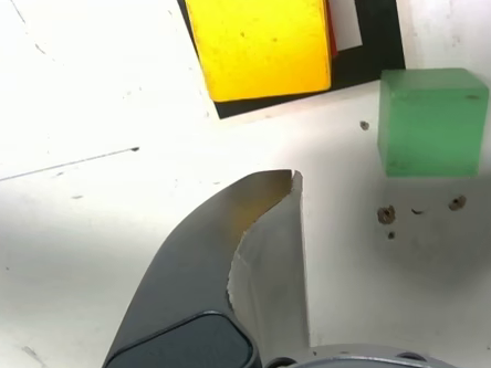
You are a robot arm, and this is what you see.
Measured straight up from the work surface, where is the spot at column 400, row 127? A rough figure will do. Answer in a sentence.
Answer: Its height is 41 mm.
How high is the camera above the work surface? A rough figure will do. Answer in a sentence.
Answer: It's 219 mm up.
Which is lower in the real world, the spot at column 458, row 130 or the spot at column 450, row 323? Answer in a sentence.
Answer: It's the spot at column 450, row 323.
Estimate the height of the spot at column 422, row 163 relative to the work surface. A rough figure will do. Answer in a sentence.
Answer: Its height is 41 mm.
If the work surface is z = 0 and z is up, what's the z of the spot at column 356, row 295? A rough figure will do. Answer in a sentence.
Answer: It's 0 mm up.
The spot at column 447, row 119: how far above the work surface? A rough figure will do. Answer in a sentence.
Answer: It's 41 mm up.
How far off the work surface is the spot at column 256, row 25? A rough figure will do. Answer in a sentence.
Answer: It's 81 mm up.
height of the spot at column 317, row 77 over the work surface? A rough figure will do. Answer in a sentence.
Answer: It's 81 mm up.
